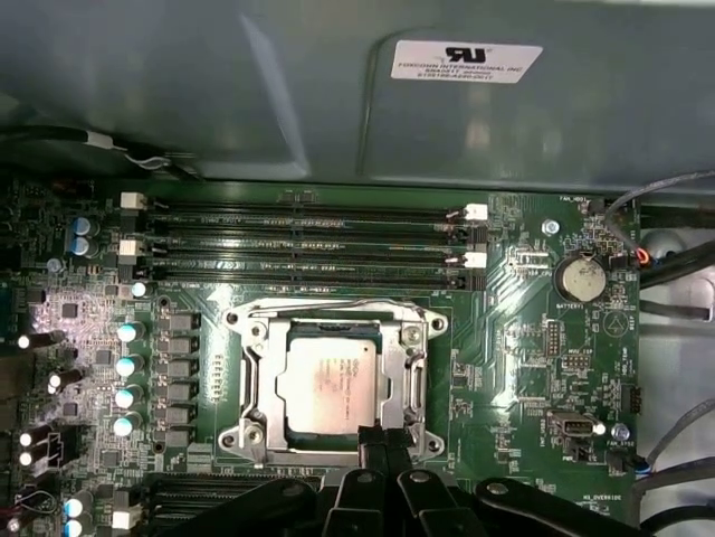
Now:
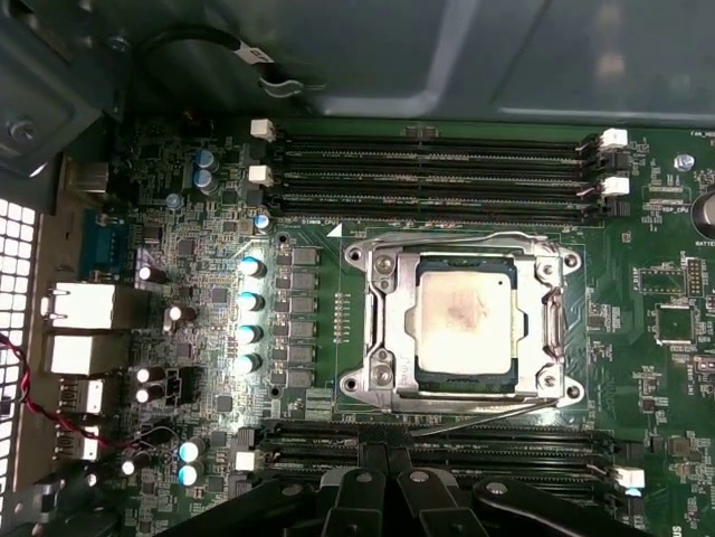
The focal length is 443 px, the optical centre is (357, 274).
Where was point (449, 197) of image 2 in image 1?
[323, 262]
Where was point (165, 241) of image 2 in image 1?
[49, 304]
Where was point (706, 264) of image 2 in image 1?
[565, 325]
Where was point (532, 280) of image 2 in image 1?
[396, 345]
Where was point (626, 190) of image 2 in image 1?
[482, 264]
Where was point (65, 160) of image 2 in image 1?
out of view
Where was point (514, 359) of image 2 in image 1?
[377, 420]
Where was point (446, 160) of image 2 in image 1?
[320, 226]
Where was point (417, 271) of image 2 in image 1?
[287, 338]
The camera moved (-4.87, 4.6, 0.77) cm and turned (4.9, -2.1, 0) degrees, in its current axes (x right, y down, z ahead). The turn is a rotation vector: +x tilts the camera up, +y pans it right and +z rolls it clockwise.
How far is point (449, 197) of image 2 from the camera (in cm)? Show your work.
Match in image 1: (323, 262)
Lens distortion: small
Corrected for the turn = (323, 262) rotated by (-4.9, 2.1, 0) degrees = (339, 300)
Parallax in x = 339 − 449 = -110 px
Pixels from centre = 339 − 357 = -18 px
Depth = (focal length × move right − pixels from centre × move ahead) ÷ parallax = (443 × (-4.87) − (-18) × 0.77) ÷ (-110) = (-2157.41 − (-13.86)) ÷ (-110) = -2143.55 ÷ (-110) = 19.5 cm
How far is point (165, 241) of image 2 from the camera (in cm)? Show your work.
Match in image 1: (49, 304)
Lens distortion: small
Corrected for the turn = (49, 304) rotated by (-4.9, 2.1, 0) degrees = (70, 341)
Parallax in y = 341 − 241 = 100 px
Pixels from centre = 341 − 274 = 67 px
Depth = (focal length × move down − pixels from centre × move ahead) ÷ parallax = (443 × 4.6 − 67 × 0.77) ÷ 100 = (2037.8 − 51.59) ÷ 100 = 1986.21 ÷ 100 = 19.9 cm
